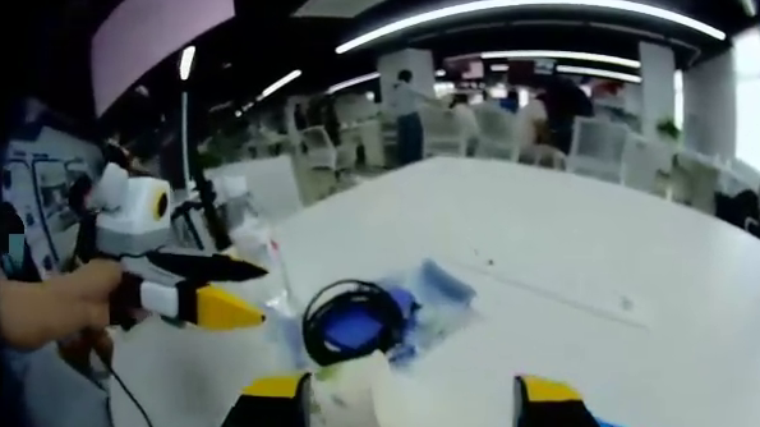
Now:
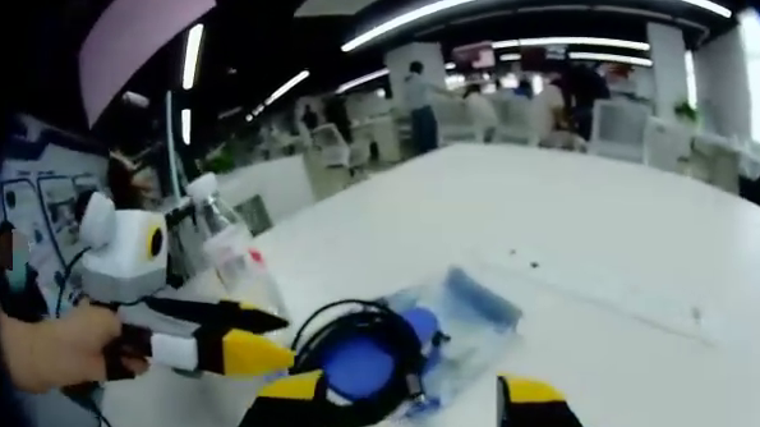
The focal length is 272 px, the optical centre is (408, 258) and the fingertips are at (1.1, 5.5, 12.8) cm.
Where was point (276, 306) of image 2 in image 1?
[285, 285]
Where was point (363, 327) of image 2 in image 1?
[358, 301]
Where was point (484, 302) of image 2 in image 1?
[449, 285]
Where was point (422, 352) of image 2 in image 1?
[402, 314]
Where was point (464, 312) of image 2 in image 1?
[433, 291]
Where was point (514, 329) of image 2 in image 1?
[468, 304]
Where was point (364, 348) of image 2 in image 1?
[359, 314]
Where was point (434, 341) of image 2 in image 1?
[411, 309]
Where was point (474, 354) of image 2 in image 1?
[439, 320]
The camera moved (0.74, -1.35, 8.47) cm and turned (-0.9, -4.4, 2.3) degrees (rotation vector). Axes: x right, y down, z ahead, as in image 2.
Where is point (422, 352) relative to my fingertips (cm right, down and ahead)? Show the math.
Same point in image 1: (402, 314)
Lens distortion: small
Without the rotation = (402, 314) rotated by (0.9, 4.4, -2.3) degrees = (425, 309)
Shift in y = 309 − 352 = -43 px
Pixels from centre = 309 − 258 = 51 px
Depth = (focal length × move down − pixels from centre × move ahead) / shift = (272 × (-1.35) − 51 × 8.47) / (-43) = (-367.2 − 431.97) / (-43) = -799.17 / (-43) = 18.6 cm
Right of the camera ≈ 1.0 cm
Down from the camera ≈ 6.7 cm
From the fingertips = (right, down, depth) − fingertips = (1.0, 6.7, 18.6) − (1.1, 5.5, 12.8) = (-0.1, 1.2, 5.8) cm
Would the fingertips close on that exact spot? no
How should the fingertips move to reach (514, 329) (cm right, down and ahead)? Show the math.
Same point in image 1: (468, 304)
Lens distortion: too large to triangulate
Estimated depth ≈ 18.8 cm
Right of the camera ≈ 7.9 cm
Down from the camera ≈ 5.3 cm
From the fingertips = (right, down, depth) − fingertips = (7.9, 5.3, 18.8) − (1.1, 5.5, 12.8) = (6.8, -0.2, 6.0) cm
Would the fingertips close on that exact spot? no
